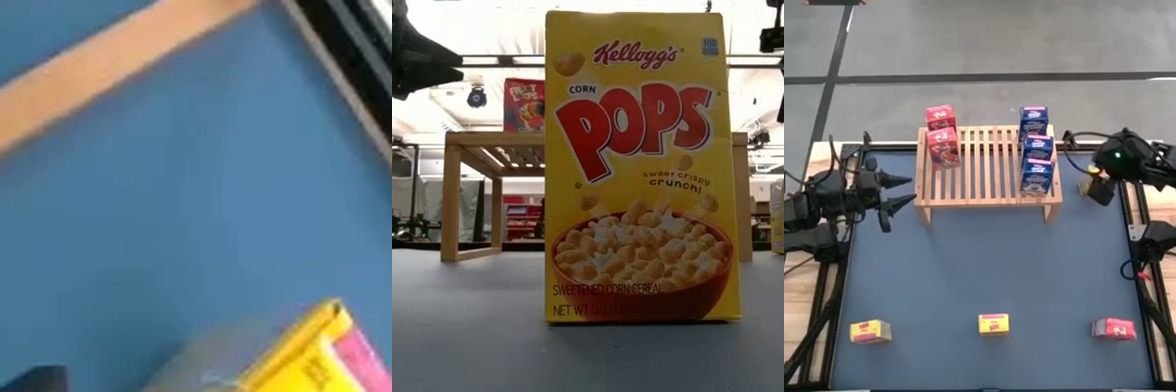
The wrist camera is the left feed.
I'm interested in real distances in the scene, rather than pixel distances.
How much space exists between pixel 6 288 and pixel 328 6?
0.18 meters

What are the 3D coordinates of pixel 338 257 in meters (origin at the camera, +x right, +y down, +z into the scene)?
(0.059, 0.026, 0.352)

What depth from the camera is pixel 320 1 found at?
1.209ft

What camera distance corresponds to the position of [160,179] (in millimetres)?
339

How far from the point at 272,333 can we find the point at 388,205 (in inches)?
6.25

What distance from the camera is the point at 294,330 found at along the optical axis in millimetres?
212

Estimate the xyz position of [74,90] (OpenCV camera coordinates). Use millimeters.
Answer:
(-46, -40, 329)

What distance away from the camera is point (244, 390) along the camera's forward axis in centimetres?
20.0

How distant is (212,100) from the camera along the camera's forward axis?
1.164 feet

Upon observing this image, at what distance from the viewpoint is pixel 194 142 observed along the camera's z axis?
348mm

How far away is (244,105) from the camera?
358mm

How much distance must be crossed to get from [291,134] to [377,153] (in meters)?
0.04

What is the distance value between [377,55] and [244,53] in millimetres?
57

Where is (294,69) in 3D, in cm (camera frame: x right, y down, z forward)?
(4.2, -5.4, 36.9)

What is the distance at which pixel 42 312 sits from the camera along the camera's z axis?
1.026 ft

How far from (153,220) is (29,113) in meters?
0.06

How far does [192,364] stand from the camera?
10.63 inches
